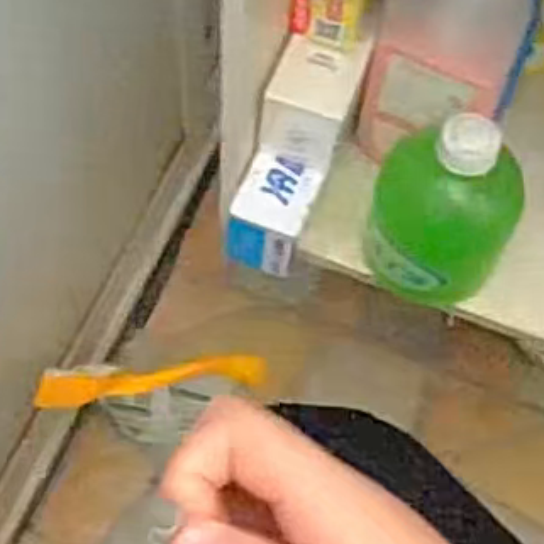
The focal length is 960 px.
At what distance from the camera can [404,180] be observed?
20.80 inches

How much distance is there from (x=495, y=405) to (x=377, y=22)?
54.0 centimetres

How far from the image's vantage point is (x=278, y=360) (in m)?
0.99

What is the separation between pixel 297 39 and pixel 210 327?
487 mm

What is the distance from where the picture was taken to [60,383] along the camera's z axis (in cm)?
71.5

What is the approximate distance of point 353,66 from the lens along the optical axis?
0.53 metres

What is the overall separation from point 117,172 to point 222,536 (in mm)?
648

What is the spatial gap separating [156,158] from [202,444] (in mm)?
680

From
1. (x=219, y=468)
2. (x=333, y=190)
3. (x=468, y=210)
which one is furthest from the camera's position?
(x=333, y=190)

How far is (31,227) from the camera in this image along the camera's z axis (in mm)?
770

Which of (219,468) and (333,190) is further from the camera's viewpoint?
(333,190)

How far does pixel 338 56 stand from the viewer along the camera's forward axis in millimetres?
531

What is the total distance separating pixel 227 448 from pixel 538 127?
1.608 ft

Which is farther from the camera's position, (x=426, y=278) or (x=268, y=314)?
(x=268, y=314)

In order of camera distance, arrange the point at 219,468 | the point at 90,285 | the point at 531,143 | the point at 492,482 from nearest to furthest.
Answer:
the point at 219,468
the point at 531,143
the point at 90,285
the point at 492,482

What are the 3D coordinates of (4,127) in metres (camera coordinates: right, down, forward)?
(-0.204, -0.110, 0.719)

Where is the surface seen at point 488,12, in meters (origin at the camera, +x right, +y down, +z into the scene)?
(0.118, -0.141, 0.517)

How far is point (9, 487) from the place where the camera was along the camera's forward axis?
795 millimetres

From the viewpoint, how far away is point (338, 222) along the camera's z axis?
0.60 meters

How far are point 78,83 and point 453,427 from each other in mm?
498

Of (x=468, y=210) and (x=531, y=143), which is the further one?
(x=531, y=143)

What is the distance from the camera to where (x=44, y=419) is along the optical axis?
2.668 ft

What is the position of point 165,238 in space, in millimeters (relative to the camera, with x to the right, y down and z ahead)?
(-107, -34, 960)
